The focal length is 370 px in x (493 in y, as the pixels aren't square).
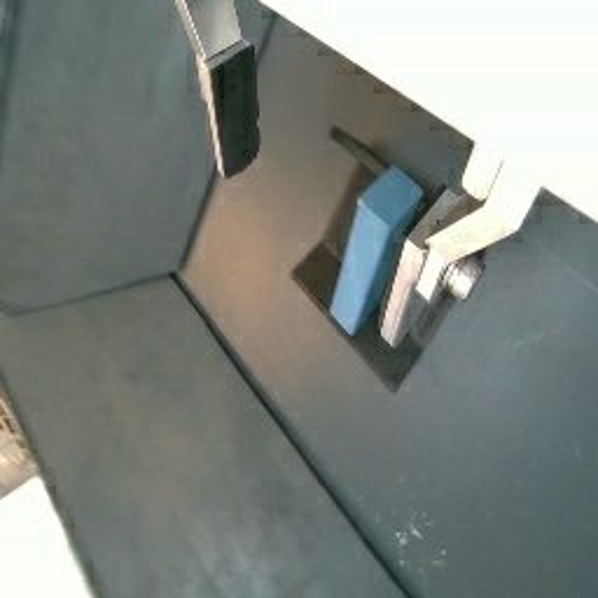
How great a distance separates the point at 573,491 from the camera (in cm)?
26.8

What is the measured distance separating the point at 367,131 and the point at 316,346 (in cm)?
16.1

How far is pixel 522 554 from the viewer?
288 millimetres

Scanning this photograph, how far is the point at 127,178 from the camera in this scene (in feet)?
1.320

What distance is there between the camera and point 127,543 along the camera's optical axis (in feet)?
1.151

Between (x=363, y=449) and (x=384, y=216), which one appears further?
(x=363, y=449)

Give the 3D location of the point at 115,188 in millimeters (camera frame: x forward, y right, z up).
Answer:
(404, -197, 93)

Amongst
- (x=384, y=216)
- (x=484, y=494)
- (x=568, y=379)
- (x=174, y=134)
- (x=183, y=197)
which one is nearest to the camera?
(x=384, y=216)

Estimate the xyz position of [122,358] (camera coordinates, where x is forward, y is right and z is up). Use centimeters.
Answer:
(42.2, -19.7, -5.2)

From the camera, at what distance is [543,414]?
0.274m

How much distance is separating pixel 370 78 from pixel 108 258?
33.0 cm

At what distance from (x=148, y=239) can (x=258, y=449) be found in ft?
0.740

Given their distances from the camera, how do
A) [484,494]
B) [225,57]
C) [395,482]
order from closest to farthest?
[225,57], [484,494], [395,482]

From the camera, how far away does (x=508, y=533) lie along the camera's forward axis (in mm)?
292

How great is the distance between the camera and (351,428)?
356mm

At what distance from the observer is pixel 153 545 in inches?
13.76

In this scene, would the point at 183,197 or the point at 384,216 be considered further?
the point at 183,197

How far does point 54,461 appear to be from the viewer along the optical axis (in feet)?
1.245

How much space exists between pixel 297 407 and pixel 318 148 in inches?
7.86

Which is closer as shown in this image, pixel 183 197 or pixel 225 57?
pixel 225 57

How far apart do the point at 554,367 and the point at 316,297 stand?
18.6 centimetres

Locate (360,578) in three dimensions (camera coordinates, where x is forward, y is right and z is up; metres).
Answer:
(0.337, 0.064, -0.195)

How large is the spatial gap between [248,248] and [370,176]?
148 millimetres
